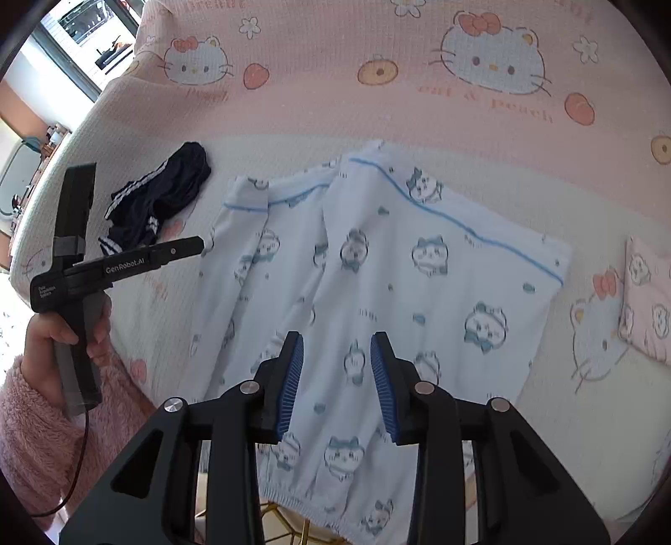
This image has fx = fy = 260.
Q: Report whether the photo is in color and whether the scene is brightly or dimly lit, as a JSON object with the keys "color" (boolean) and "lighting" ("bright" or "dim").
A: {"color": true, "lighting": "bright"}
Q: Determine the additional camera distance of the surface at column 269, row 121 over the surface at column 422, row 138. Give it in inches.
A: 3.3 in.
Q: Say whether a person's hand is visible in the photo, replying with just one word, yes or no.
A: Yes
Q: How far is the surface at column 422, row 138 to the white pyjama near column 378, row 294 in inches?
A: 8.8 in.
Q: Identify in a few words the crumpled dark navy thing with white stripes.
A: a piece of cloth or clothing
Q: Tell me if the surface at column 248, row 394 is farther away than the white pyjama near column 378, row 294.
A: No.
